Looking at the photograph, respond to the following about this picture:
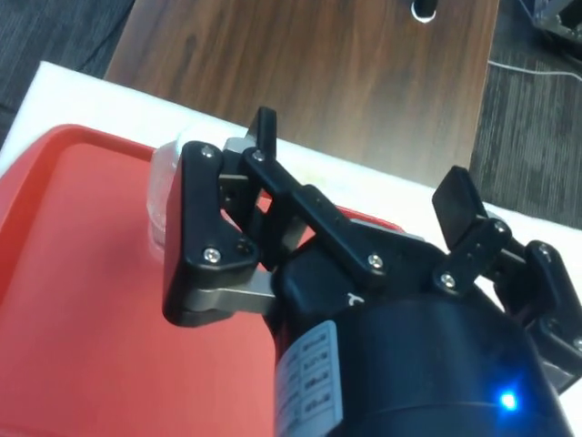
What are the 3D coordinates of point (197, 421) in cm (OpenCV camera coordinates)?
(-8.0, 16.2, 46.8)

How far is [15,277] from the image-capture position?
464 mm

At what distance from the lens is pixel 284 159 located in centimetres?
54.7

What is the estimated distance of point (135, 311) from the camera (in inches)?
18.87

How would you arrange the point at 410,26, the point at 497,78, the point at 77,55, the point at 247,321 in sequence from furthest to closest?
1. the point at 497,78
2. the point at 77,55
3. the point at 410,26
4. the point at 247,321

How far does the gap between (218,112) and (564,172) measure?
4.121ft

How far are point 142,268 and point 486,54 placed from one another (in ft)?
1.541

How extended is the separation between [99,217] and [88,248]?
1.15 inches

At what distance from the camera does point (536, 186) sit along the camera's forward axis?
1.492 metres

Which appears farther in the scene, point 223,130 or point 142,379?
point 223,130

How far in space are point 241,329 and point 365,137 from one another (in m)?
0.248

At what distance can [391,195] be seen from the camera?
56.5cm

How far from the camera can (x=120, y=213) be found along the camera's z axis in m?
0.497

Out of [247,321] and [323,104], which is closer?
[247,321]

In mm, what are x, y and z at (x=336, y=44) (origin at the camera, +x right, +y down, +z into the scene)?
(49, -207, 623)

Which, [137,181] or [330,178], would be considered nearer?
[137,181]

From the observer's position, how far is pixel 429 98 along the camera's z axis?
63.0 centimetres

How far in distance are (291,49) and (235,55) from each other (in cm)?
6.3

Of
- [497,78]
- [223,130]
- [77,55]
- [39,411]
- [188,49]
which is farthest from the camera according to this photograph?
[497,78]

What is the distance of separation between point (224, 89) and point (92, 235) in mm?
204

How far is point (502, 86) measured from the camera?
1.548 meters

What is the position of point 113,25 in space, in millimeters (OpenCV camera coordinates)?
(-437, -495, 1356)

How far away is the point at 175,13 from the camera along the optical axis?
0.589 meters
